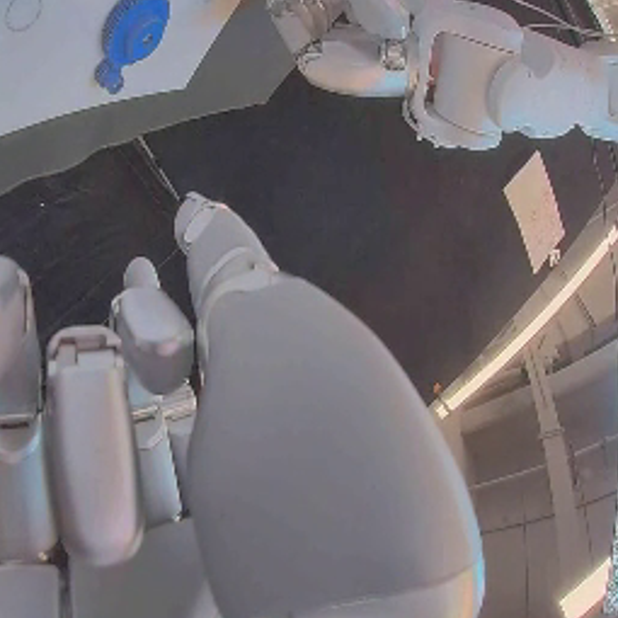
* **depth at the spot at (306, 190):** 0.996m.
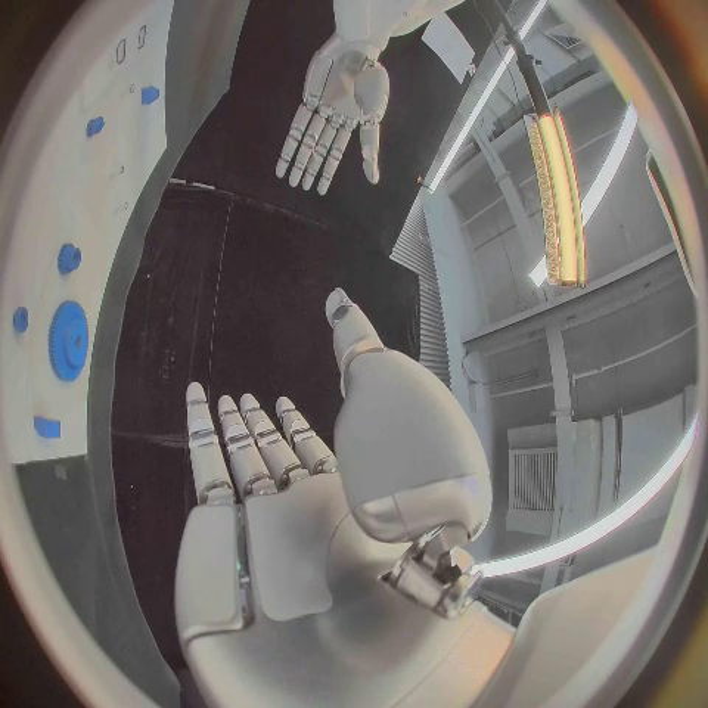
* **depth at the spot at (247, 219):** 0.653m.
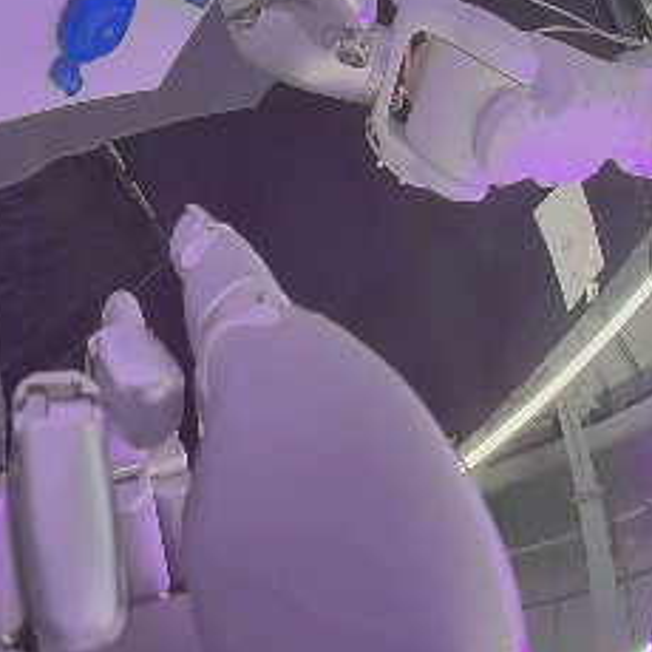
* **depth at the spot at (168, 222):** 0.888m.
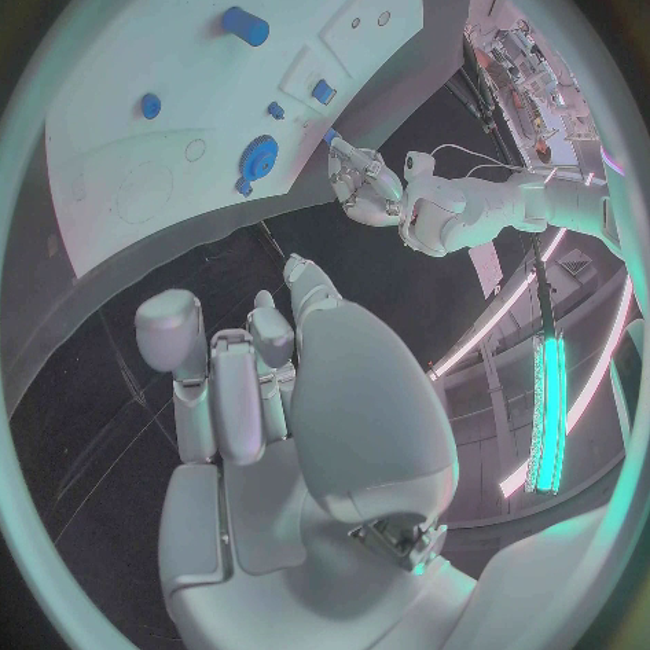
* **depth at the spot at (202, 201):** 0.197m.
